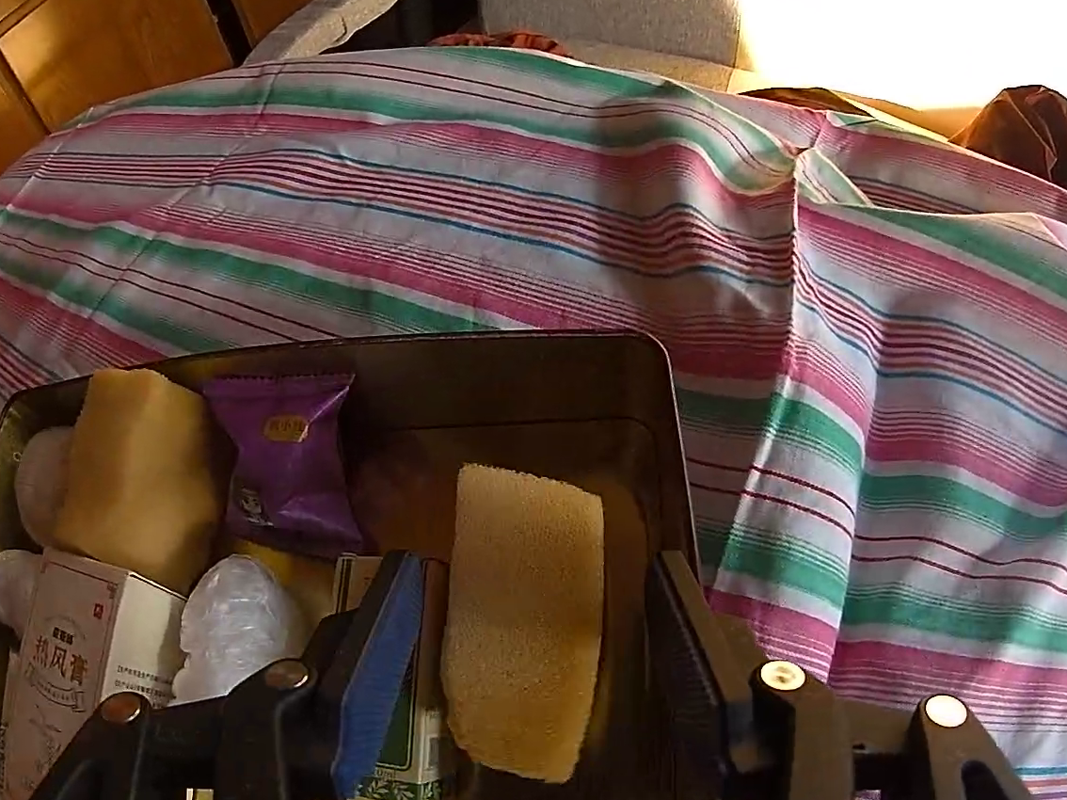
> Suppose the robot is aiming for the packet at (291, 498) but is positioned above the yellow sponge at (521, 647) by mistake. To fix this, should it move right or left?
left
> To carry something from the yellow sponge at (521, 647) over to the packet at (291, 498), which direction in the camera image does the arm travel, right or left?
left
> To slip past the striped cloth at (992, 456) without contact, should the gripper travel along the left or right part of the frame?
left
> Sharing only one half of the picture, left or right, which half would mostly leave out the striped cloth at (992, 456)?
left
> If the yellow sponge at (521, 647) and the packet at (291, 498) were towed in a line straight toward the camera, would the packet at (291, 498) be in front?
no
